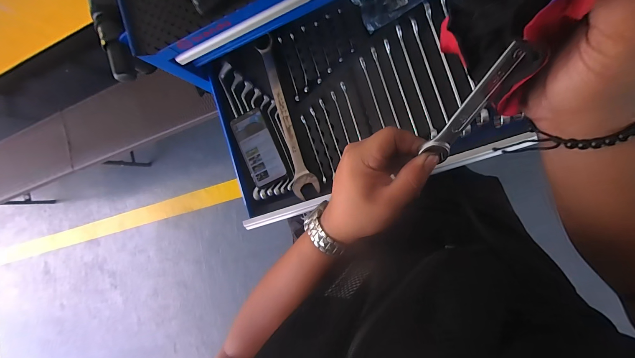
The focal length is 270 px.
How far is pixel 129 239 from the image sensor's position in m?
1.73

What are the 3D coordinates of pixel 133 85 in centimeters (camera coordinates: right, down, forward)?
(-84.6, -42.8, 123.7)

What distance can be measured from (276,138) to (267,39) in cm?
20.8

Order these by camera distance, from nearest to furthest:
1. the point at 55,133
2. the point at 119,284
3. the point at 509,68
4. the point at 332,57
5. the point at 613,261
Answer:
the point at 509,68 → the point at 613,261 → the point at 332,57 → the point at 55,133 → the point at 119,284

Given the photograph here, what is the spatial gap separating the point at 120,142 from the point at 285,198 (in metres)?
1.18

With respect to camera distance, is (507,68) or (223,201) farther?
(223,201)

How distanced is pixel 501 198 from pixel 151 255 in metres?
1.91

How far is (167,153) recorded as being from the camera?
158.7 cm

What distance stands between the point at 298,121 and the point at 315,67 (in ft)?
0.38

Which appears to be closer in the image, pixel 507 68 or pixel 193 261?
pixel 507 68

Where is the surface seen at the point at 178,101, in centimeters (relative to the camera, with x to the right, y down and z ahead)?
(-74.2, -41.6, 143.5)

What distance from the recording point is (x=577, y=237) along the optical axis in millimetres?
270

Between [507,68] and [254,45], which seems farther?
[254,45]

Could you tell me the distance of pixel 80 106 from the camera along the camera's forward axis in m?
1.18

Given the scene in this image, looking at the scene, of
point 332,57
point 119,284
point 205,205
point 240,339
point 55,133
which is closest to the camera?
point 240,339

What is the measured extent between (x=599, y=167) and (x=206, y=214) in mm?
1581

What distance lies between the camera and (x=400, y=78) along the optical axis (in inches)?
20.08

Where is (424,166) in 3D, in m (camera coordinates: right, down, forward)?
(0.090, -0.011, 0.225)

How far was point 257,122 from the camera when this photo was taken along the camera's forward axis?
1.881 ft

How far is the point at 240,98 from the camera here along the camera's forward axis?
0.59 metres

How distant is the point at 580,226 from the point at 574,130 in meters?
0.13

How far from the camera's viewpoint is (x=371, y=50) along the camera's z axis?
1.686 feet

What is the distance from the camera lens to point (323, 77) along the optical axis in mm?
551
